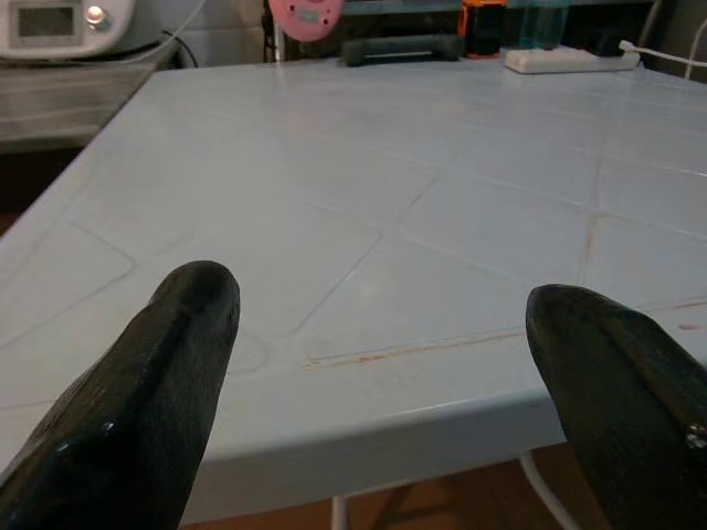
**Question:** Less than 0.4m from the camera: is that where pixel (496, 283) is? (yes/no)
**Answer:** Yes

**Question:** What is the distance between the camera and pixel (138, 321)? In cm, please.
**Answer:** 7.3

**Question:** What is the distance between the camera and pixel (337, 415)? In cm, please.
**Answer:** 15.6

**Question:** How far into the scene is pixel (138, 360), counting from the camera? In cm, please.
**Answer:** 6.4

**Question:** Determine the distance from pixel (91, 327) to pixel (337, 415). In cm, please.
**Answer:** 11.8

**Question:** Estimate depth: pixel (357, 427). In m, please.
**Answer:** 0.152

